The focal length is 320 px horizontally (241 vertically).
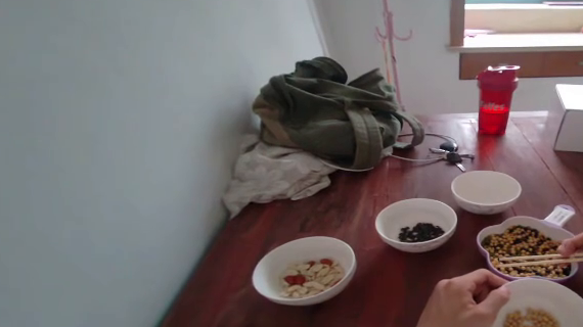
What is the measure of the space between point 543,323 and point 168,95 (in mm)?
672

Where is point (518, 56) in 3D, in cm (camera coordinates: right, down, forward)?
(120.3, -85.2, 163.2)

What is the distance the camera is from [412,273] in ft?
1.378

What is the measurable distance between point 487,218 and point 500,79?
0.444 meters

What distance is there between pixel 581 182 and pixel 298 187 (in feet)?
1.794

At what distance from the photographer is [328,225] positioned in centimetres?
56.2

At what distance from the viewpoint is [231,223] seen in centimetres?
64.8

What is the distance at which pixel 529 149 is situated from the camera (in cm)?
62.3

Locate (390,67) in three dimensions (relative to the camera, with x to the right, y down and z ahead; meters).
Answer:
(0.457, -0.630, 1.648)

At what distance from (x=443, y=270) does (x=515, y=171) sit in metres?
0.344

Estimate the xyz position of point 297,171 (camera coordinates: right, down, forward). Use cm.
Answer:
(1.0, 2.0, 65.4)

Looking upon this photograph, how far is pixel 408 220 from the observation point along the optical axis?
0.501m

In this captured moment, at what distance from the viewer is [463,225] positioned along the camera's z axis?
0.469 m

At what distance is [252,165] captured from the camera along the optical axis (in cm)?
68.2

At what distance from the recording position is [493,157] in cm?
64.0

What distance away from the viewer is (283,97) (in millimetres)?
728

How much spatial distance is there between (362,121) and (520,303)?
511mm

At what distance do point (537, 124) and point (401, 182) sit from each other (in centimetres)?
48.1

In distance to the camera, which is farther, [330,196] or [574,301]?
[330,196]
